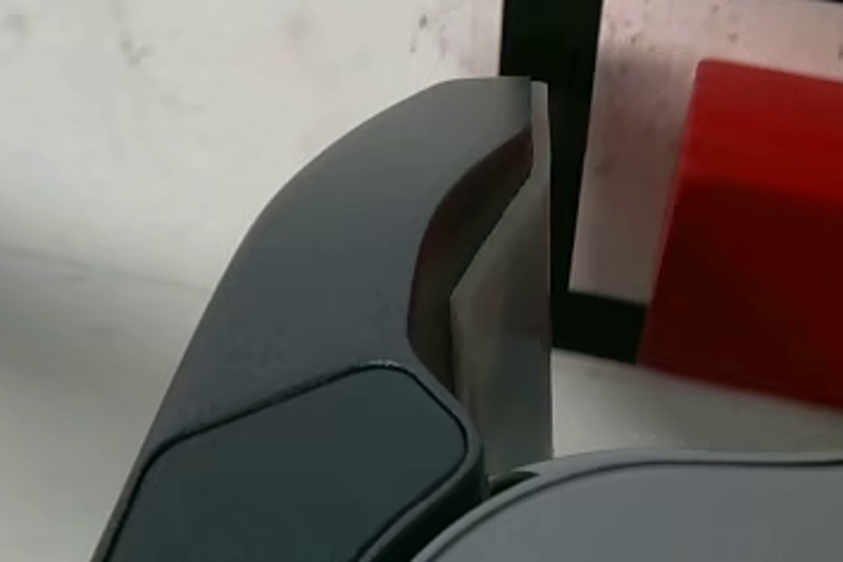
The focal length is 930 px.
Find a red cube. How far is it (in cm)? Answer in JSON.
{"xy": [815, 198], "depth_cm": 13.1}
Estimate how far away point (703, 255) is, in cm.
13.9
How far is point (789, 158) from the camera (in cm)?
13.7
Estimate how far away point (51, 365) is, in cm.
24.6
